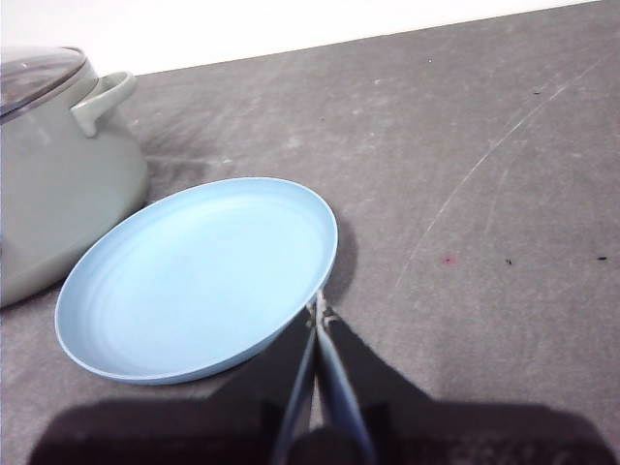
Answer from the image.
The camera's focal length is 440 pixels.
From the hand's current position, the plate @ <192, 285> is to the left.
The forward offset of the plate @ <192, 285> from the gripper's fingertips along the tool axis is 16.5cm.
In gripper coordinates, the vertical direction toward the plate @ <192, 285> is down.
